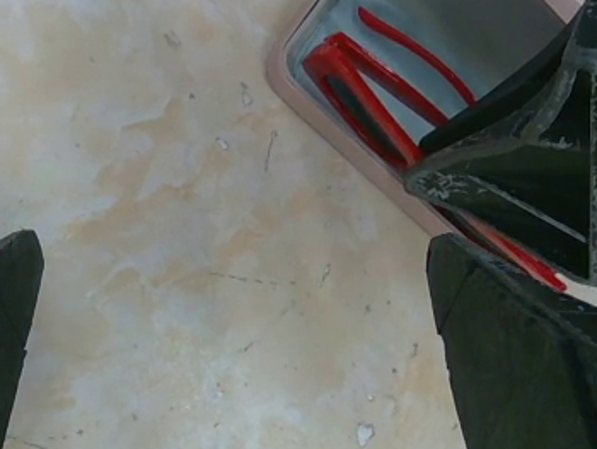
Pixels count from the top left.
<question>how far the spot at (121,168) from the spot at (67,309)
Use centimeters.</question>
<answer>5.5 cm</answer>
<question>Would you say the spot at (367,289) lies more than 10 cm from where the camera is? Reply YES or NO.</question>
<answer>YES</answer>
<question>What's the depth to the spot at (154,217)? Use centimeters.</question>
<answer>24.7 cm</answer>
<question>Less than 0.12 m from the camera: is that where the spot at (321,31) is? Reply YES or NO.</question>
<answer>NO</answer>
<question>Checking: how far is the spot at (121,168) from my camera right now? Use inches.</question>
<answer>9.6 in</answer>
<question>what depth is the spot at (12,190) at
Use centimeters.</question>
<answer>22.1 cm</answer>
